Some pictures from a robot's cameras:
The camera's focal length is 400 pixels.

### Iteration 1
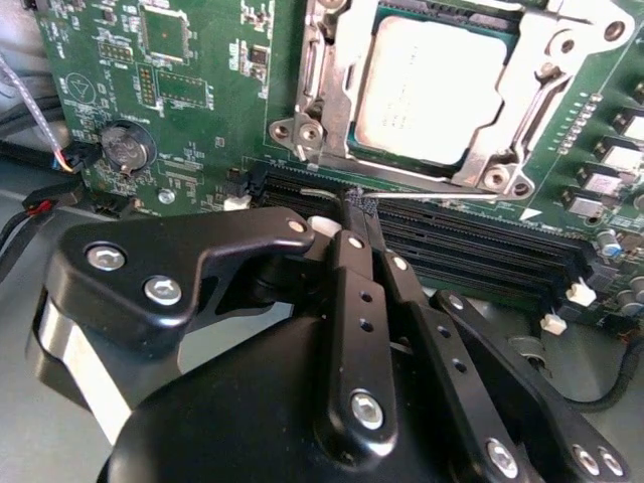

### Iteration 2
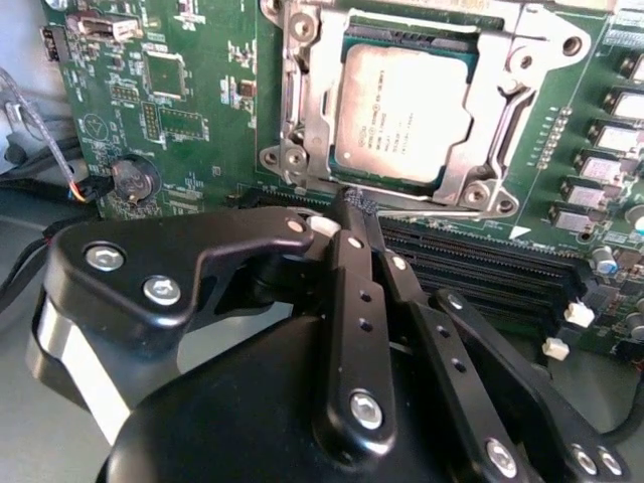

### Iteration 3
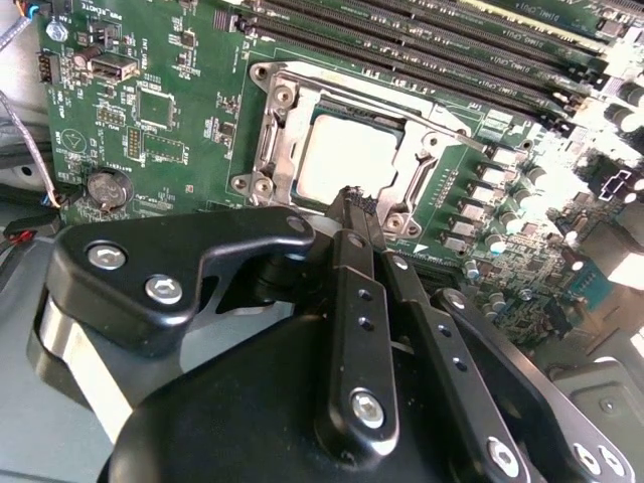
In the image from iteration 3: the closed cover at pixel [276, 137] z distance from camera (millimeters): 184
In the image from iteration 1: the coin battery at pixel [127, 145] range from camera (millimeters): 167
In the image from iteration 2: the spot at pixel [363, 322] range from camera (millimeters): 85
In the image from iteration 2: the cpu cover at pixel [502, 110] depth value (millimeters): 127
